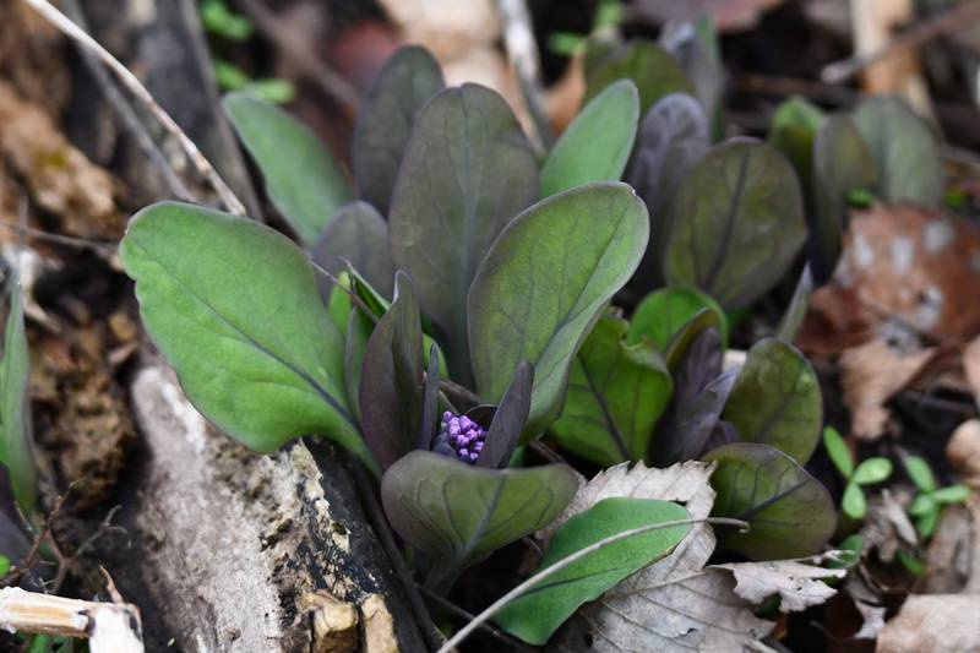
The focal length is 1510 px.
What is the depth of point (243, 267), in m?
0.291
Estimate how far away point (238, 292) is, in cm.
29.1
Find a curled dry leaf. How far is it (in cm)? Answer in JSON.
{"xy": [664, 583], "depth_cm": 29.2}
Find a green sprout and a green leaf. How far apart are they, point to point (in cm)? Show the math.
Green sprout: pixel (854, 473), depth ≈ 33.3 cm
Green leaf: pixel (457, 202), depth ≈ 31.3 cm
Offset across the image ≈ 10.5 cm
Depth offset = 33.3 − 31.3 = 2.0 cm
Total distance = √(offset across the image² + depth offset²) = √(10.5² + 2.0²) = 10.7 cm
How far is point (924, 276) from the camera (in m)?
0.378
